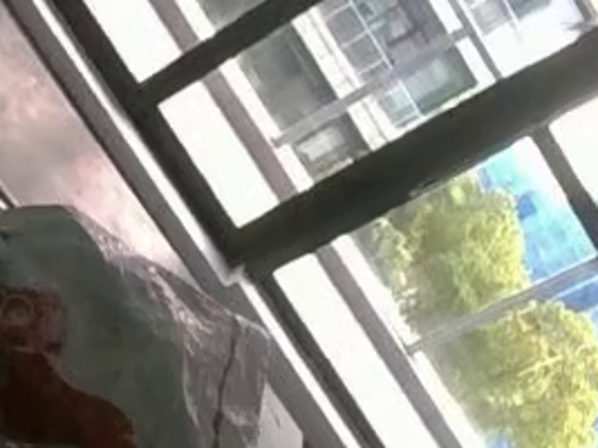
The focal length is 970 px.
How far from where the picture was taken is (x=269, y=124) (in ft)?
8.21

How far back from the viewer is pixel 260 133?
2.49 m

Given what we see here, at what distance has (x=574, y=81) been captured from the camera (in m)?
2.32

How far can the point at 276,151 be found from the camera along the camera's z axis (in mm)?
2499

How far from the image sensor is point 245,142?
248.4 cm
